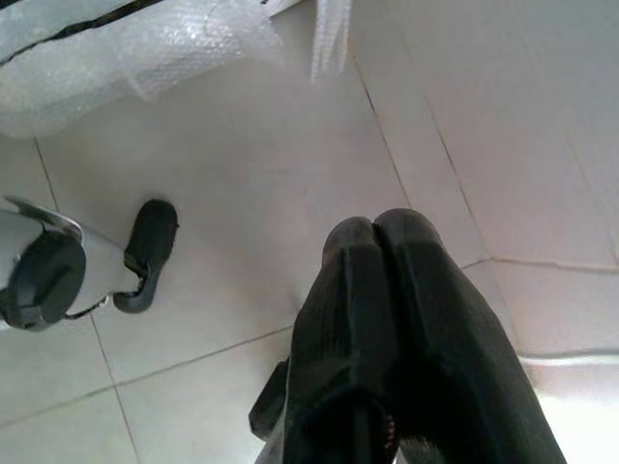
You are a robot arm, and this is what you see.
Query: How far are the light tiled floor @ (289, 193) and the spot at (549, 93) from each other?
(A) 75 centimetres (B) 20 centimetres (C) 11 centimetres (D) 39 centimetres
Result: D
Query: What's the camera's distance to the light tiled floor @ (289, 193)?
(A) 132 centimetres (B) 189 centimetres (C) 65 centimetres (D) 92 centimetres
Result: C
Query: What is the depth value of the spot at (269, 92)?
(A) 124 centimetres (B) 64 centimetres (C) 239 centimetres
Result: B
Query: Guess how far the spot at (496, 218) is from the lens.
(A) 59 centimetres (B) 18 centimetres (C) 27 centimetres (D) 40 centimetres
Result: A
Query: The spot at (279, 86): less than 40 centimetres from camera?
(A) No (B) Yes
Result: A
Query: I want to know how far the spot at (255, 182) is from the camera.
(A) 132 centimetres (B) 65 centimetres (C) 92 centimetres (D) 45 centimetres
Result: B
